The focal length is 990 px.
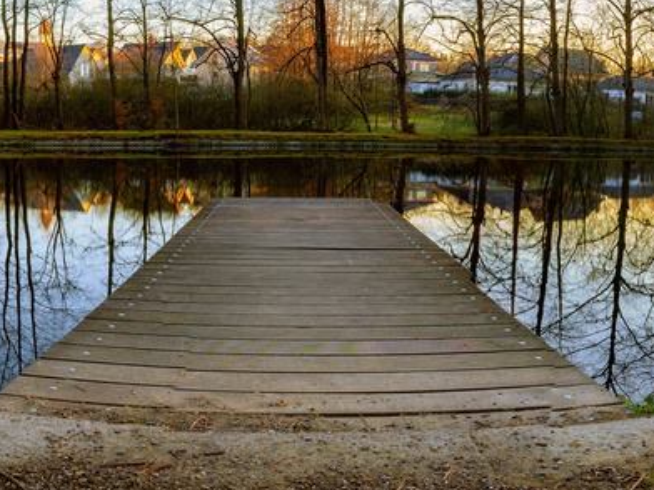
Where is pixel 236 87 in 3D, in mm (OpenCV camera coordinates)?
(-2905, -5070, 31294)

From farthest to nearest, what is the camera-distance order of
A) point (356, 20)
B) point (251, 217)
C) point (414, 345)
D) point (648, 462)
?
point (356, 20) → point (251, 217) → point (414, 345) → point (648, 462)

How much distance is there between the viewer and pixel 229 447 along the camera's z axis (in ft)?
12.0

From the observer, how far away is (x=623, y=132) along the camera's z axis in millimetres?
35582

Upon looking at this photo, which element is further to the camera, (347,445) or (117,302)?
(117,302)

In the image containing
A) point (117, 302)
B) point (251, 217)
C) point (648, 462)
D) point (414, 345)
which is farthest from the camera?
point (251, 217)

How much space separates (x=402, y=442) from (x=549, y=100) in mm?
30407

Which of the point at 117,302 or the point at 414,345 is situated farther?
the point at 117,302

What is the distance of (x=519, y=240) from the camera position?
39.2ft

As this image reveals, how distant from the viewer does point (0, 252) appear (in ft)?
34.5

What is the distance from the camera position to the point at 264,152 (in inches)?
1131

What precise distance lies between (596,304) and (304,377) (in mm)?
4504

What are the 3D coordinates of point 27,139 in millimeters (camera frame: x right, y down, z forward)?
(-8887, -3184, 29116)

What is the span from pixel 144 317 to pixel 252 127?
28.9 metres

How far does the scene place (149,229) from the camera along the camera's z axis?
12.3 meters

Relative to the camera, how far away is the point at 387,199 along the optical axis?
53.4 ft

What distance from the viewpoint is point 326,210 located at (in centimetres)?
1129

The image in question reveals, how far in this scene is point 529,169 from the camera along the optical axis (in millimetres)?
23959

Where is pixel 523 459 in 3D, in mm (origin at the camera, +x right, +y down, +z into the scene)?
(695, 755, 3572)

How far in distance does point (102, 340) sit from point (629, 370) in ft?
11.0

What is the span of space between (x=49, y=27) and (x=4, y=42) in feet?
6.74

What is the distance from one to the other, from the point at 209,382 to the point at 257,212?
22.2 ft

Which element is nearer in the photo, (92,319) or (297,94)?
(92,319)
